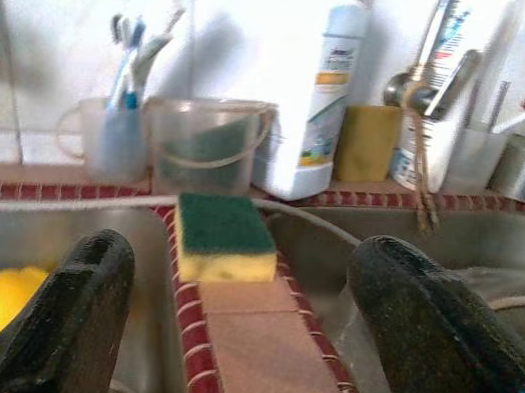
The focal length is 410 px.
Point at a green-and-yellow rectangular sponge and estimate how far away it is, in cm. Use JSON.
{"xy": [222, 238], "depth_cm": 28.7}
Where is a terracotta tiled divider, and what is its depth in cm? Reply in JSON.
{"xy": [271, 388], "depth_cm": 20.2}
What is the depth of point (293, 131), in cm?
38.3
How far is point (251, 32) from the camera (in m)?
0.42
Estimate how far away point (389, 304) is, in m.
0.09
